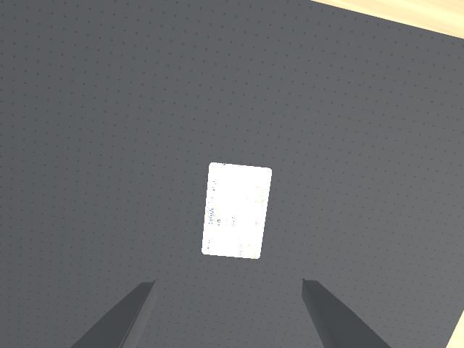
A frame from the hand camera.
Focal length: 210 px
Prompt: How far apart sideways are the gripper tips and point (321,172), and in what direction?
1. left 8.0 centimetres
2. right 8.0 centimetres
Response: 2

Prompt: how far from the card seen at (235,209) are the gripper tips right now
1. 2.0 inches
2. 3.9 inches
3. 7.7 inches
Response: 2

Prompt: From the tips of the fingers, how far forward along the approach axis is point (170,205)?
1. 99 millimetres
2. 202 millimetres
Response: 1

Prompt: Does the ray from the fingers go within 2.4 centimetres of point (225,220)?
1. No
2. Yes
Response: 2

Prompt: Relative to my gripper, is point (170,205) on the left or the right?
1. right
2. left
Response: 2

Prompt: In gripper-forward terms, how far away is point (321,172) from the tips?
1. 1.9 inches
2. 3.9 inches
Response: 2

